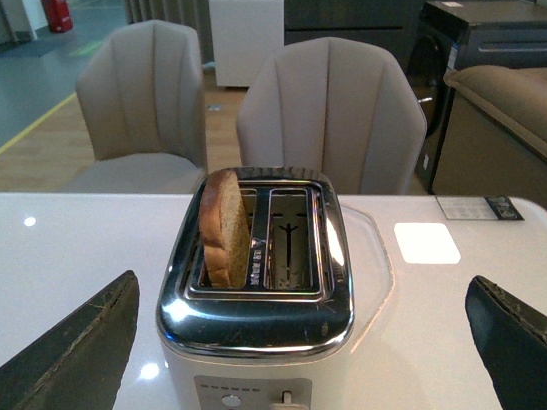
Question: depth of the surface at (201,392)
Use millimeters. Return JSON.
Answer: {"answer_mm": 295}

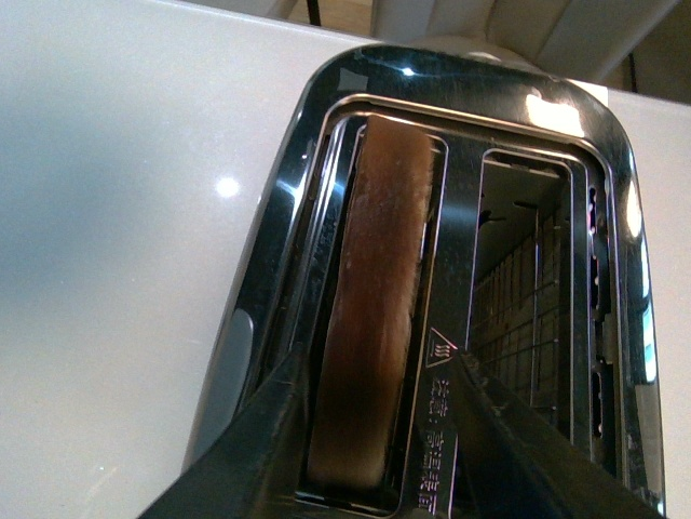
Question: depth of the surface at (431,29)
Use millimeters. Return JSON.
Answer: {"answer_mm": 871}

